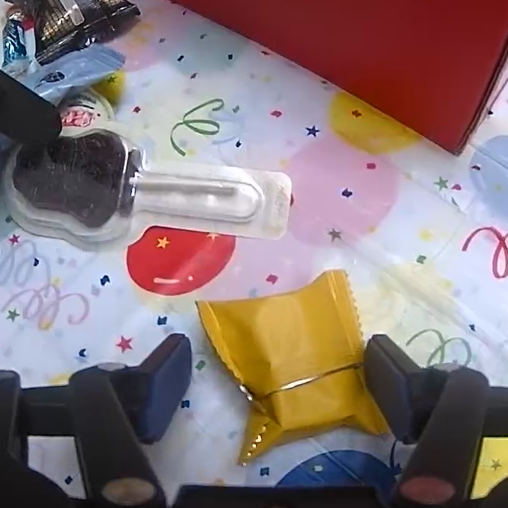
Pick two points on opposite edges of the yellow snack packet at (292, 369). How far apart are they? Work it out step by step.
Physical span: about 4.5 cm
Endpoints: (273, 295), (310, 435)
Span in the image = sqrt((310 - 273)^2 + (435 - 295)^2) = 145 px
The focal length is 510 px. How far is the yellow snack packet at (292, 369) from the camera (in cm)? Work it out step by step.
Distance from the camera = focal length * physical span / span in the image = 510 * 4.5 / 145 = 15.8 cm
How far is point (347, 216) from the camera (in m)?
0.192
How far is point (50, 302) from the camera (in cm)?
18.1
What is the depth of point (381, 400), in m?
0.120
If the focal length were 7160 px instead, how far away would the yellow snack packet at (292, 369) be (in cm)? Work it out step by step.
Distance from the camera = focal length * physical span / span in the image = 7160 * 4.5 / 145 = 222.2 cm
